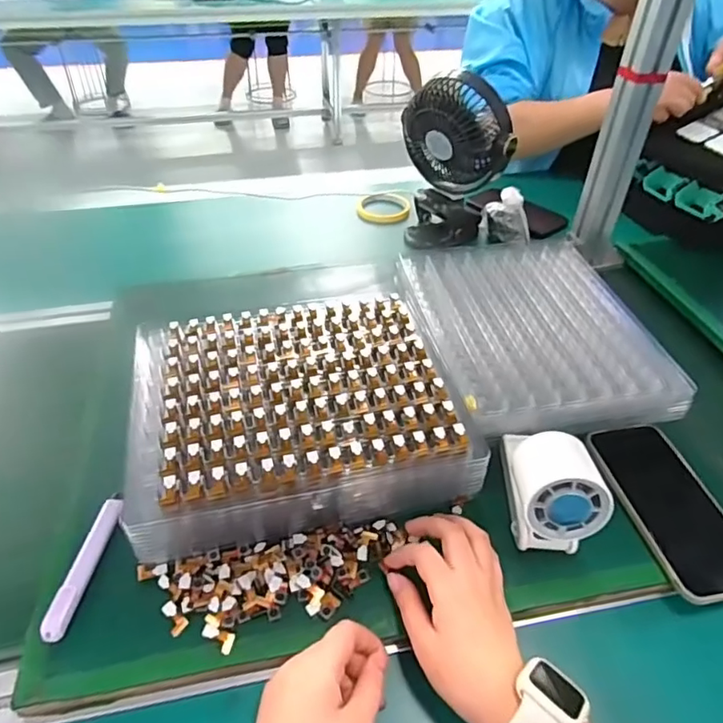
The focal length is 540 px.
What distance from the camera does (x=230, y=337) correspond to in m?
0.53

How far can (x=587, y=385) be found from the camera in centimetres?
55.7

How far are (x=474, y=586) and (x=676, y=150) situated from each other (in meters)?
0.83

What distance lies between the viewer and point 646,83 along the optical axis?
629mm

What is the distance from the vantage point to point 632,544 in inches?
18.01

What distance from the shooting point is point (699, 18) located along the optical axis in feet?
3.41

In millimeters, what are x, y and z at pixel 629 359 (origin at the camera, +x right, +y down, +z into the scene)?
(280, -2, 573)

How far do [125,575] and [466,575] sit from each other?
26.0cm

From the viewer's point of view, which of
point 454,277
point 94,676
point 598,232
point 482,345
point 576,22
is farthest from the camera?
point 576,22

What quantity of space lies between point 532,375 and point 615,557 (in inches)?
7.11

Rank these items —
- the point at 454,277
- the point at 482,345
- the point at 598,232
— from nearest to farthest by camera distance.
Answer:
the point at 482,345
the point at 454,277
the point at 598,232

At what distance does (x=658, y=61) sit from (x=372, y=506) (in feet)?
1.94

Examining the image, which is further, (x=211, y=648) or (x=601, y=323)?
(x=601, y=323)

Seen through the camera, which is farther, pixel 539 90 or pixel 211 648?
pixel 539 90

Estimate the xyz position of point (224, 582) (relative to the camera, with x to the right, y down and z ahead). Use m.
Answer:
(-0.103, 0.166, 0.414)

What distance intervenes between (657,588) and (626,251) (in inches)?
20.61

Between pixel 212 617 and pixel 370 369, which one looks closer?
pixel 212 617

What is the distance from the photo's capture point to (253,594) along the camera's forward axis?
0.41 meters

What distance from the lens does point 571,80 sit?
0.98 m

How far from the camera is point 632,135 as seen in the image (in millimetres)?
668

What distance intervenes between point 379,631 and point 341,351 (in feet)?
0.79

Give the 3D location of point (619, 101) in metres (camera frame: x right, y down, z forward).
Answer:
(0.314, -0.317, 0.657)

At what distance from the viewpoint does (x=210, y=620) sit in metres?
0.40
